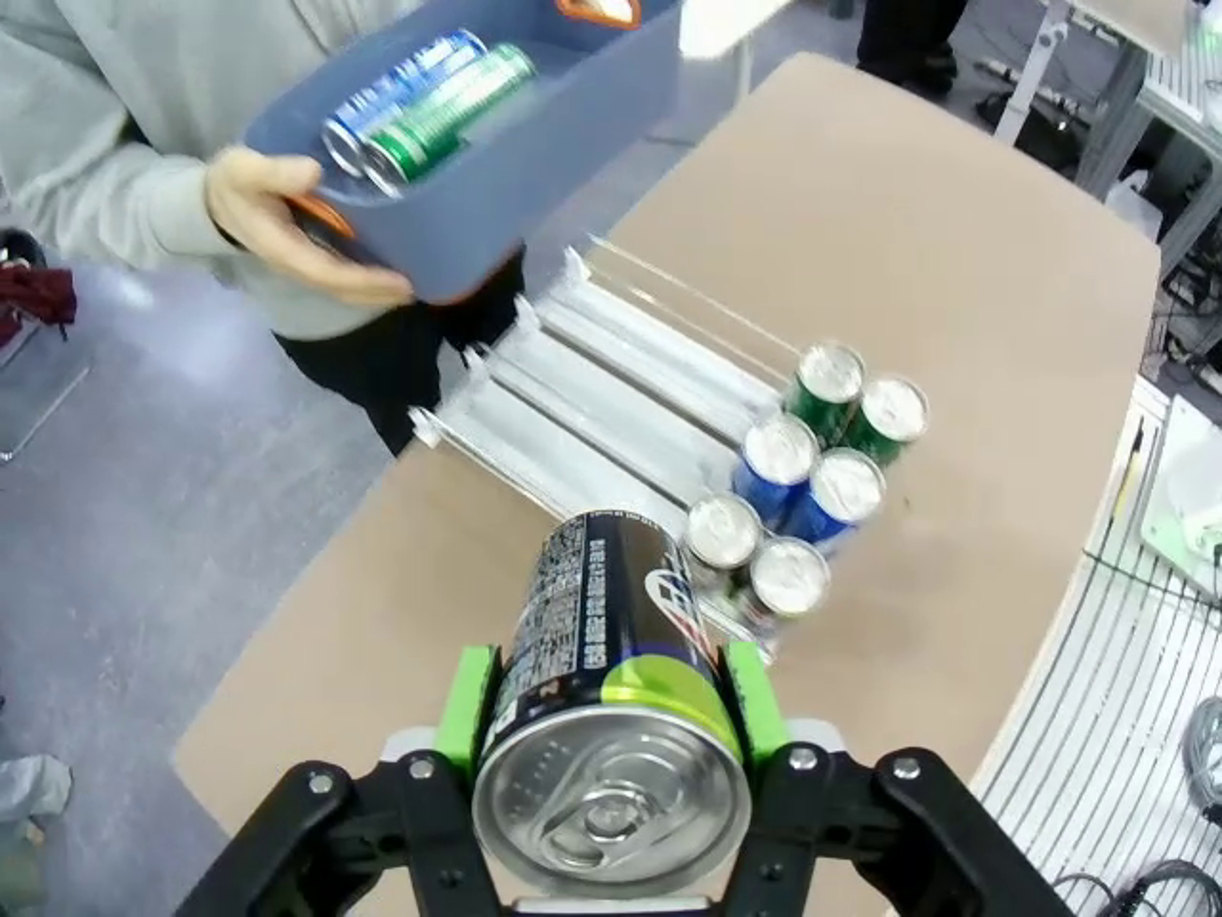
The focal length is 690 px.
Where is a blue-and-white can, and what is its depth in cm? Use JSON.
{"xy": [778, 453], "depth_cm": 46.0}
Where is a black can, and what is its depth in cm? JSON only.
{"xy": [613, 793], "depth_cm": 10.5}
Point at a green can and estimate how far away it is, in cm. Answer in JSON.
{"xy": [426, 132], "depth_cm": 41.3}
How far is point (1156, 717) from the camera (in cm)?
60.0
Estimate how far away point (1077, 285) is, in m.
0.671
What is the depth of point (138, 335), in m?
1.825
